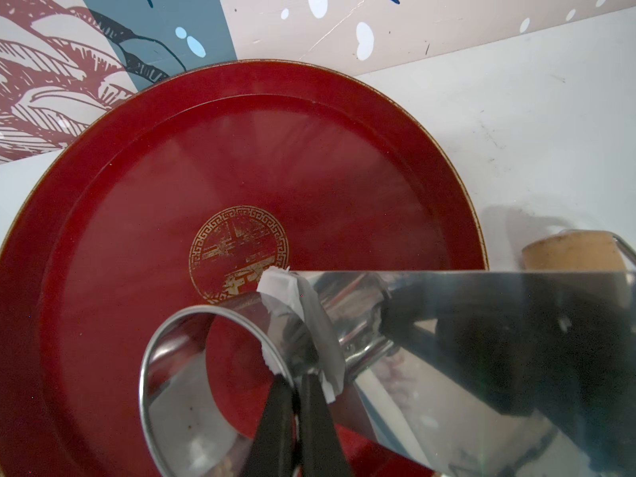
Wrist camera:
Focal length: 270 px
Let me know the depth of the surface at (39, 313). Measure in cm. 17.1 centimeters from the camera.
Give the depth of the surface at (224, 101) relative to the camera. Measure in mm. Roughly 230 millimeters.
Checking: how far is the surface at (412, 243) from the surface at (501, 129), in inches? They're about 5.0 inches apart.
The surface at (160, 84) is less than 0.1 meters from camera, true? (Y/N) N
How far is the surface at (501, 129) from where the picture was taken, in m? The surface at (501, 129) sits about 0.225 meters away.
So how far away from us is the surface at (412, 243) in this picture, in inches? Maybe 7.3 inches.
